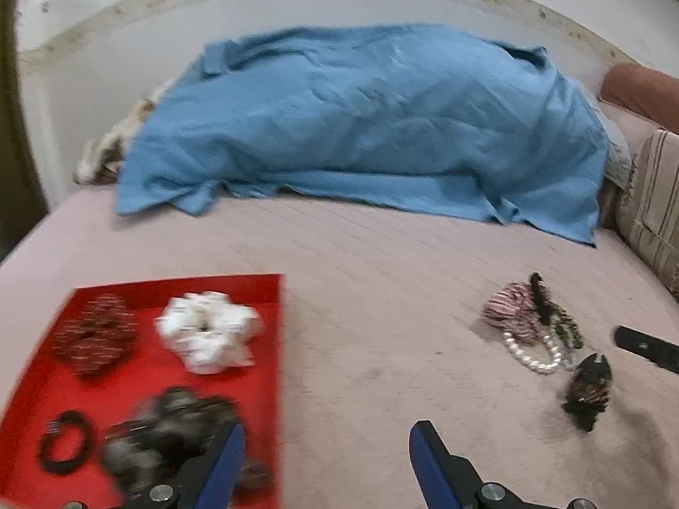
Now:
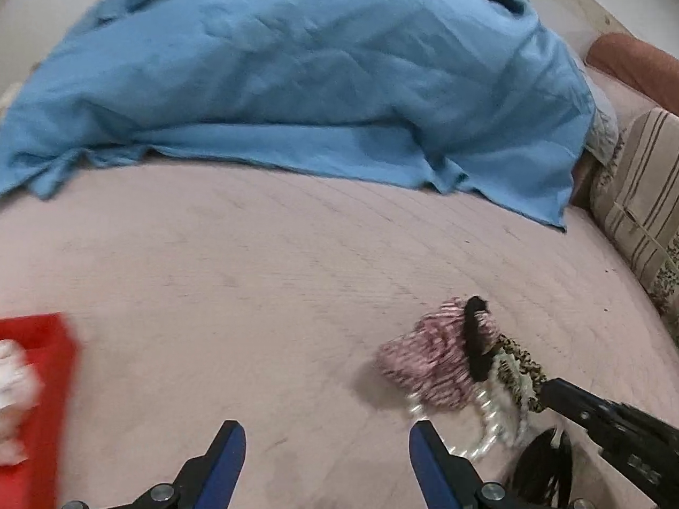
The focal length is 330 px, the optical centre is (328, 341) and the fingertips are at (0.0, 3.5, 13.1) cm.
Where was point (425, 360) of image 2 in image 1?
[512, 305]
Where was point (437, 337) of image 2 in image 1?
[517, 293]
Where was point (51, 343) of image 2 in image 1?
[271, 292]
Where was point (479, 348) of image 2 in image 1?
[543, 302]
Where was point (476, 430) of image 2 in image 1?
[547, 357]
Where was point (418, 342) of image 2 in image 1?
[507, 295]
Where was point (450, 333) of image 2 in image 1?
[524, 291]
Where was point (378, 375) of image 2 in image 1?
[485, 324]
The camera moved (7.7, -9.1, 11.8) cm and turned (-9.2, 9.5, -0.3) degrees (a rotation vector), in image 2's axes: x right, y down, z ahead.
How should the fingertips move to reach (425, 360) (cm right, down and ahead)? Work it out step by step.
Same point in image 1: (512, 305)
Lens distortion: noticeable, but triangulation still works here
Corrected for the turn = (512, 305) rotated by (9.2, -9.5, 0.3) degrees = (450, 255)
Shift in y = 255 - 360 = -105 px
Pixels from centre = 255 - 341 = -86 px
Depth = (focal length * move down - pixels from centre * move ahead) / shift = (330 * (-9.1) - (-86) * 11.8) / (-105) = (-3003 - (-1014.8)) / (-105) = -1988.2 / (-105) = 18.9 cm
Right of the camera: about 5.8 cm
Down from the camera: about 1.1 cm
From the fingertips = (right, down, depth) - fingertips = (5.8, 1.1, 18.9) - (0.0, 3.5, 13.1) = (5.8, -2.4, 5.8) cm
Between the fingers? no
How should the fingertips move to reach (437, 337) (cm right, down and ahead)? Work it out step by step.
Same point in image 1: (517, 293)
Lens distortion: too large to triangulate
Depth by eye: about 18.2 cm
Right of the camera: about 6.3 cm
Down from the camera: about -0.2 cm
From the fingertips = (right, down, depth) - fingertips = (6.3, -0.2, 18.2) - (0.0, 3.5, 13.1) = (6.3, -3.7, 5.1) cm
Between the fingers? no
